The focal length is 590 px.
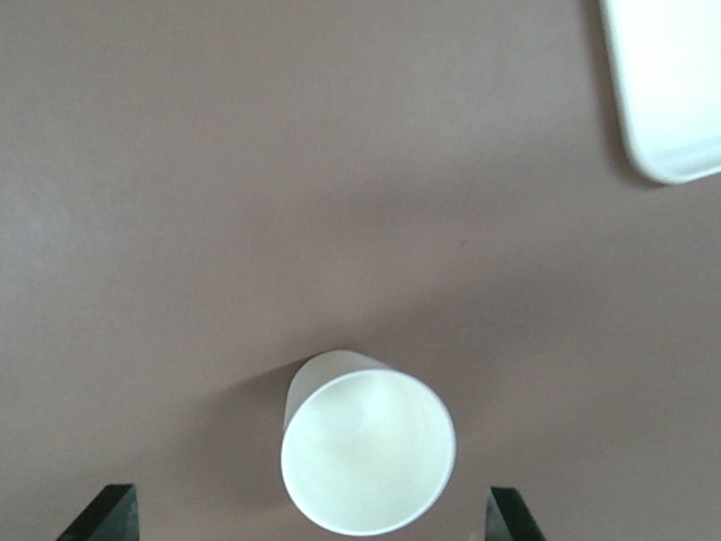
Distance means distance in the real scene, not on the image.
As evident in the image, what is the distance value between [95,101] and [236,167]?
0.249ft

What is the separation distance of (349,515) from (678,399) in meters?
0.246

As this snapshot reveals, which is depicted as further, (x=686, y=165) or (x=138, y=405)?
(x=686, y=165)

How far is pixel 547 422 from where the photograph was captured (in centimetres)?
36.7

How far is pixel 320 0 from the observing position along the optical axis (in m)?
0.315

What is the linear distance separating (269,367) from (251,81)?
6.05 inches

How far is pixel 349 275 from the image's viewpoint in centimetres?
33.2

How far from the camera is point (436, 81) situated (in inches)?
13.08

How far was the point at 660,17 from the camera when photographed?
13.90 inches

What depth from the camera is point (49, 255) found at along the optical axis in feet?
0.981

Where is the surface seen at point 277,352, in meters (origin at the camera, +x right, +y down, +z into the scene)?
(-0.047, 0.046, 0.328)

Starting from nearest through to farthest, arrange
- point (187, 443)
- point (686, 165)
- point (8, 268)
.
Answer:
point (8, 268), point (187, 443), point (686, 165)

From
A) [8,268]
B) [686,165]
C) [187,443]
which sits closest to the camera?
[8,268]

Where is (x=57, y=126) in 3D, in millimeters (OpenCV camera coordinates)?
(-152, -72, 294)

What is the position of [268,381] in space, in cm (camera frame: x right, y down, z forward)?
(-5.2, 6.2, 32.9)

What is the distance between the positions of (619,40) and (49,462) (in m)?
0.396

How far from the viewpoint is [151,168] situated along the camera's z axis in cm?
30.6

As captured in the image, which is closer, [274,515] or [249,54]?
[249,54]

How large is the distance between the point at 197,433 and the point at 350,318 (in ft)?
0.348

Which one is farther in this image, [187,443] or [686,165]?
[686,165]

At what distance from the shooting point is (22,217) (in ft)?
0.967

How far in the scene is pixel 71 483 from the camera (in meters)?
0.312

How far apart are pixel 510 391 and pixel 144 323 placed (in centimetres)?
21.7
